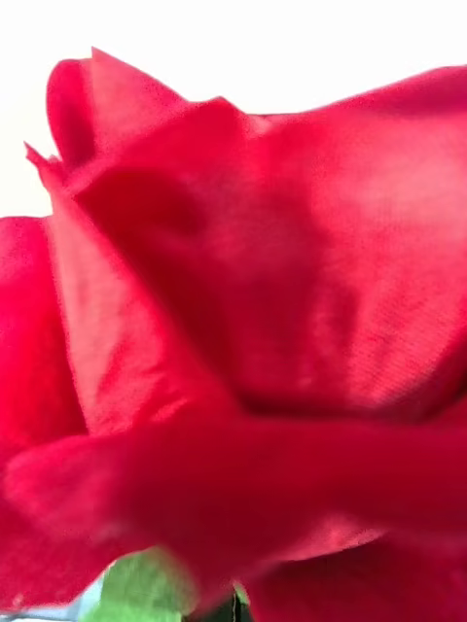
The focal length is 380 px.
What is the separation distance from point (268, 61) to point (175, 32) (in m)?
0.069

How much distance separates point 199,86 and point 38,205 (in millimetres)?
154

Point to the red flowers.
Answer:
(262,292)

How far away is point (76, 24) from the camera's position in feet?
0.864

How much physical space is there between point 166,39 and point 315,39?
107mm

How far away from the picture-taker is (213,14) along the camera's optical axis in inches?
10.48

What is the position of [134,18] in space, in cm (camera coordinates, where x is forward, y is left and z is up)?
(26.4, 6.6, 20.6)

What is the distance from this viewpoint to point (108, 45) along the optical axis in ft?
0.881

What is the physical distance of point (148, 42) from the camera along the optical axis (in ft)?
0.883

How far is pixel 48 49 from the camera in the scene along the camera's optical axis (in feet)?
0.876

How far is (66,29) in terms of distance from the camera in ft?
0.867

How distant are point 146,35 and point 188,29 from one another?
0.030 m

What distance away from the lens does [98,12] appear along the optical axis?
0.262 m

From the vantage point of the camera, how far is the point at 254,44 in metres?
0.273

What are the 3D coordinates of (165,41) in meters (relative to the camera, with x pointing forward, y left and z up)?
(0.270, 0.045, 0.193)
